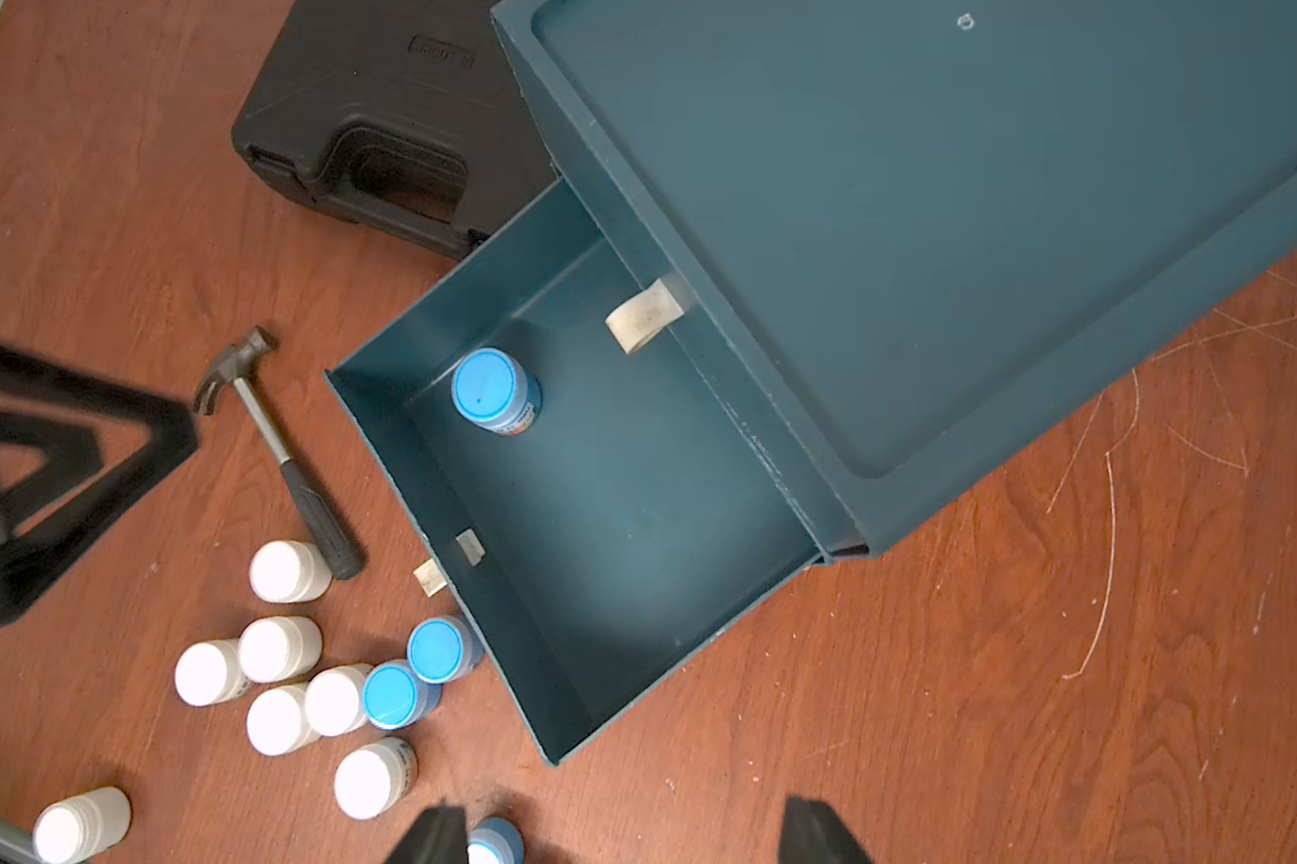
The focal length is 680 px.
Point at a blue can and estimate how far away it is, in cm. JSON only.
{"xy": [495, 393], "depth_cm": 32.7}
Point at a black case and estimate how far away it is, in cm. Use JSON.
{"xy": [382, 129], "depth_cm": 39.0}
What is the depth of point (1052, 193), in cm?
17.4
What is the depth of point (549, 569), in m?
0.347
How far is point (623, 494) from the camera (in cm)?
34.5
